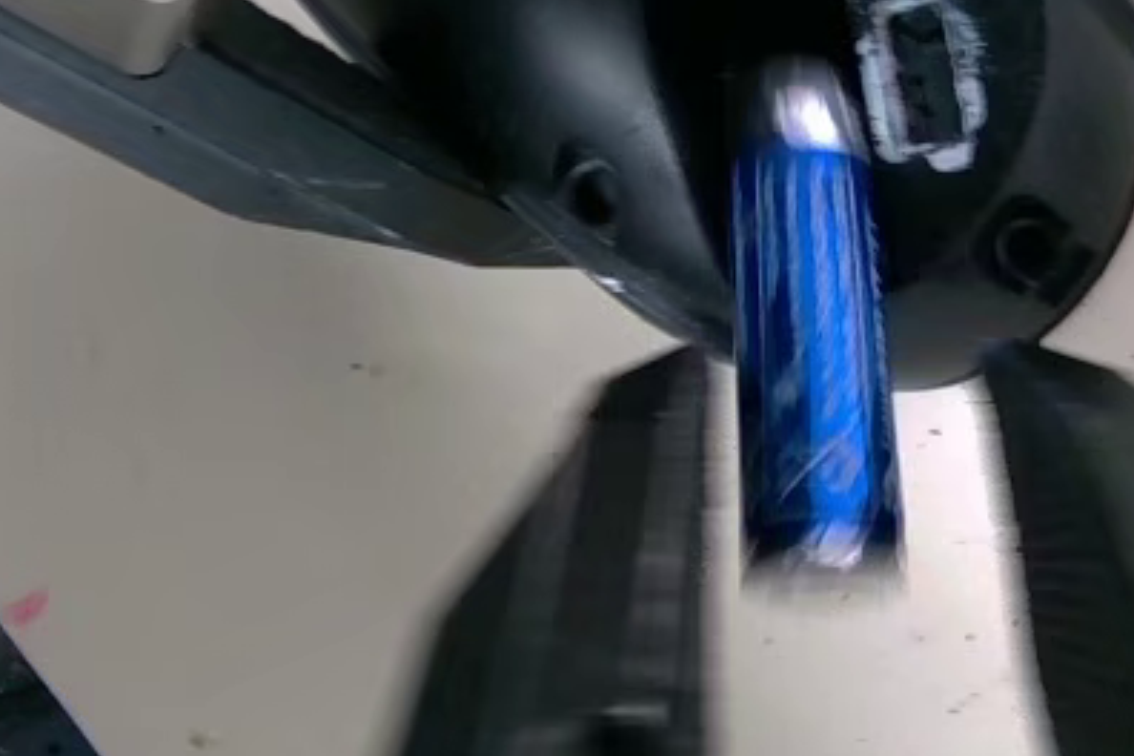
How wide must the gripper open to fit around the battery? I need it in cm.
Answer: 1.3 centimetres.
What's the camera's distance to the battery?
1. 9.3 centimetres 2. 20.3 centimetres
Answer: 1
